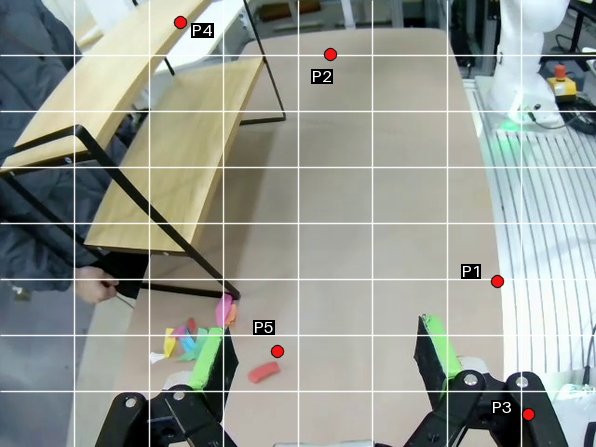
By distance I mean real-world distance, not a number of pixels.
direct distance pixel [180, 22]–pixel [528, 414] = 44 centimetres
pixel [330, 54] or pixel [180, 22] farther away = Pixel [330, 54]
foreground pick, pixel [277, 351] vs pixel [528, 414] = Pixel [528, 414]
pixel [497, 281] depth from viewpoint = 43 centimetres
